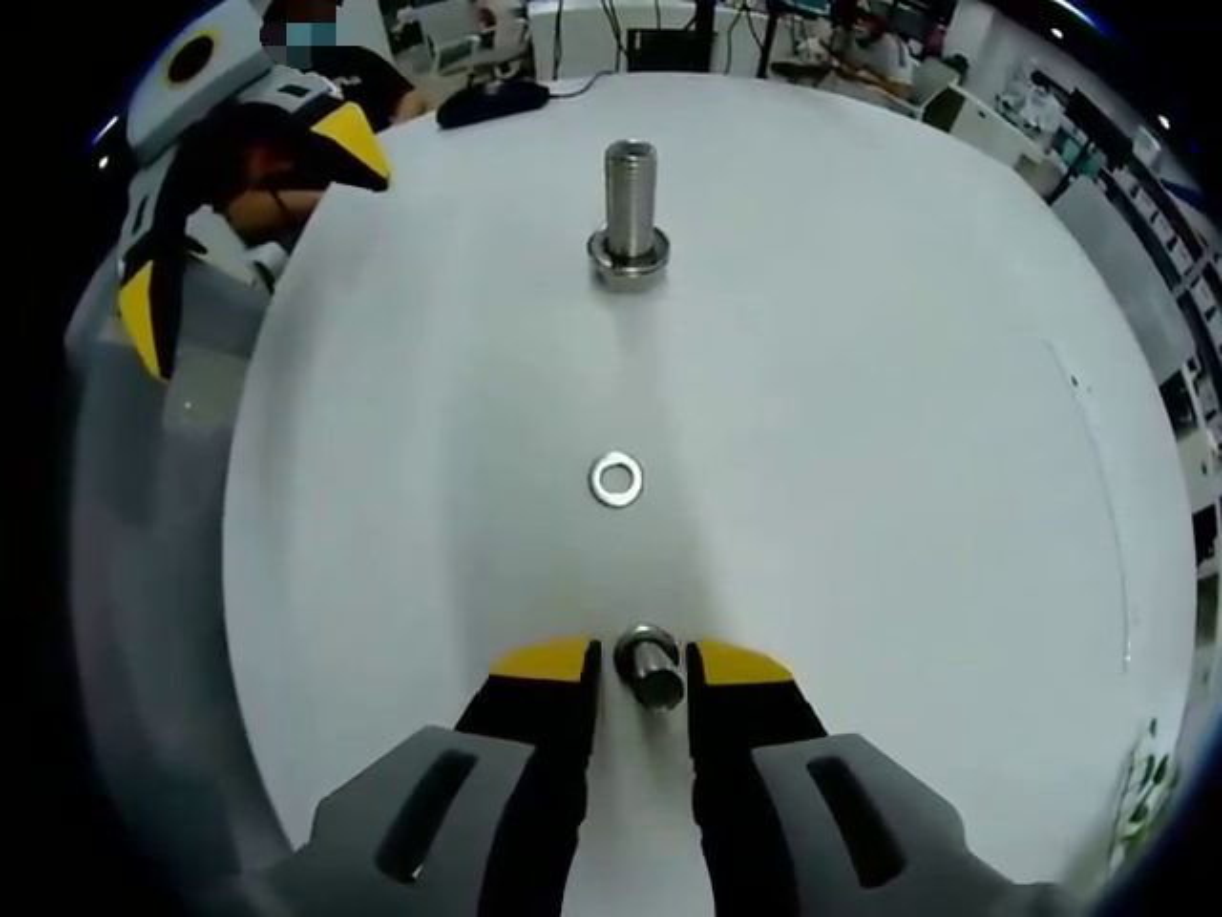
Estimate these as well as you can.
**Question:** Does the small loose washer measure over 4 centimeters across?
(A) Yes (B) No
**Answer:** (B)

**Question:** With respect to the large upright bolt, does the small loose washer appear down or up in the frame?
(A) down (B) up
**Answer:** (A)

